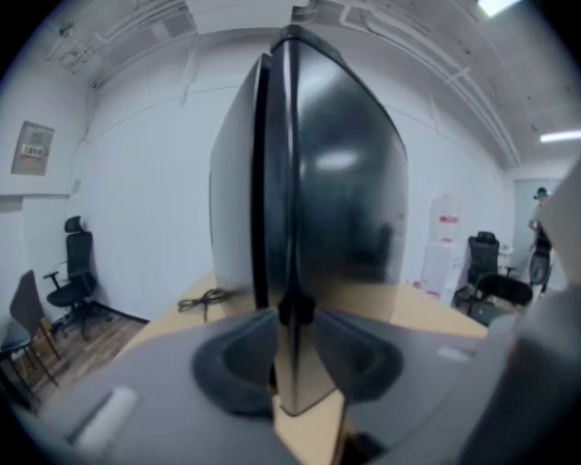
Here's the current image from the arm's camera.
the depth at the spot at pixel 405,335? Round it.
Roughly 0.04 m from the viewpoint.
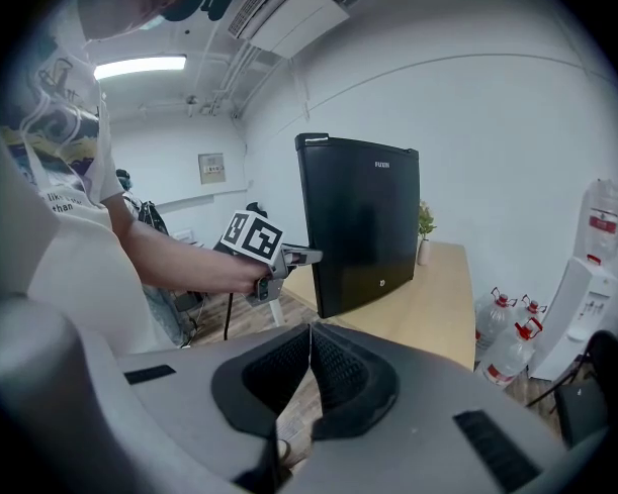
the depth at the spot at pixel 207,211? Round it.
Roughly 2.44 m from the viewpoint.
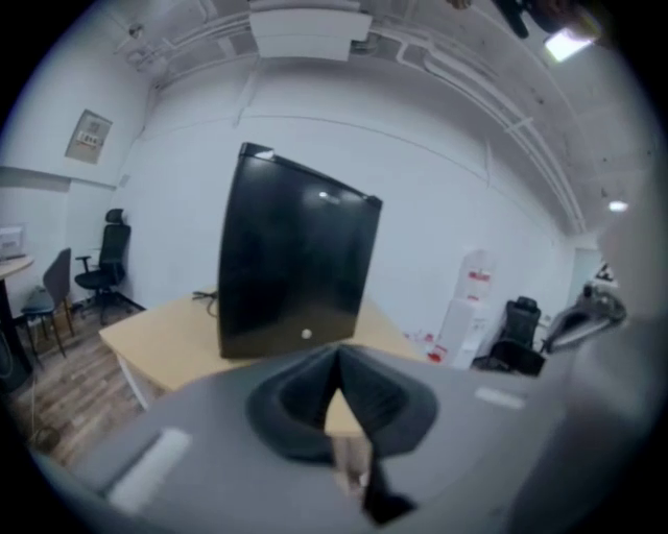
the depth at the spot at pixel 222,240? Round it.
Roughly 0.25 m from the viewpoint.
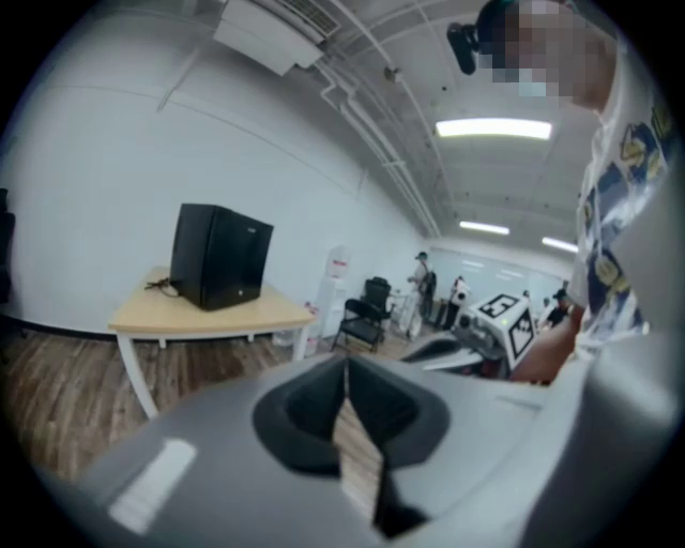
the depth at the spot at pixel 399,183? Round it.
Roughly 2.57 m from the viewpoint.
